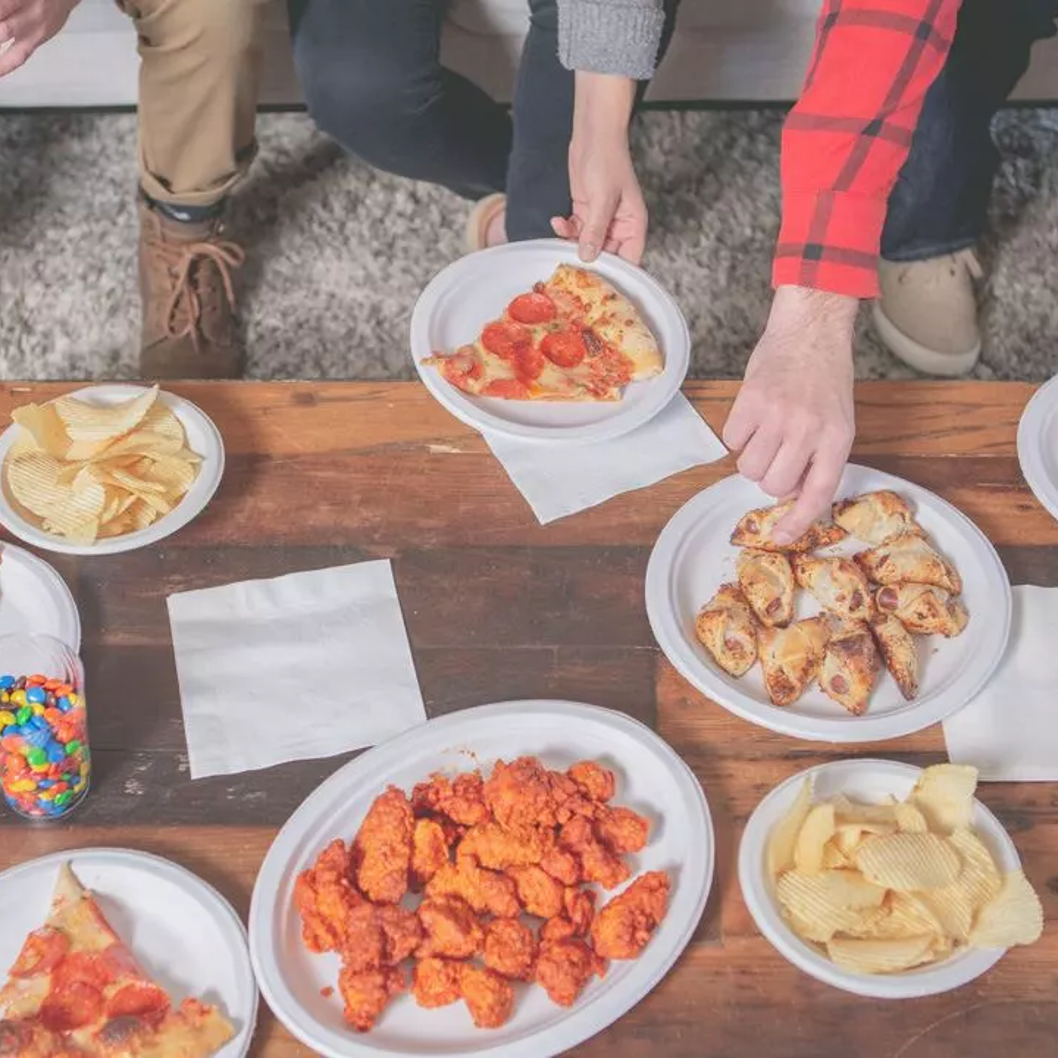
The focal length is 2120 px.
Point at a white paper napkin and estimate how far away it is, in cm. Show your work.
Pixel: (294, 667)
Edges: (182, 691), (404, 642)
Apparent size = sqrt((404 - 182)**2 + (691 - 642)**2) = 227 px
True size ~ 15.8 cm
Depth = focal length * true size / apparent size = 2120 * 15.8 / 227 = 147.6 cm
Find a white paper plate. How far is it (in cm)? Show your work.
Pixel: (816, 714)
Edges: (644, 584), (1005, 644)
Apparent size = sqrt((1005 - 644)**2 + (644 - 584)**2) = 366 px
True size ~ 25.9 cm
Depth = focal length * true size / apparent size = 2120 * 25.9 / 366 = 150.0 cm
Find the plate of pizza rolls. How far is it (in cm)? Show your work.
Pixel: (832, 610)
Edges: (644, 594), (1010, 622)
Apparent size = sqrt((1010 - 644)**2 + (622 - 594)**2) = 367 px
True size ~ 25.9 cm
Depth = focal length * true size / apparent size = 2120 * 25.9 / 367 = 149.6 cm
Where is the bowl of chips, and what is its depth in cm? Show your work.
Pixel: (883, 877)
Edges: (744, 842), (1039, 919)
Apparent size = sqrt((1039 - 744)**2 + (919 - 842)**2) = 305 px
True size ~ 19.3 cm
Depth = focal length * true size / apparent size = 2120 * 19.3 / 305 = 134.2 cm
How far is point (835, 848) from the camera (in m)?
1.364
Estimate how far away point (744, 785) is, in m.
1.428
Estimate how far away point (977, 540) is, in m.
1.537
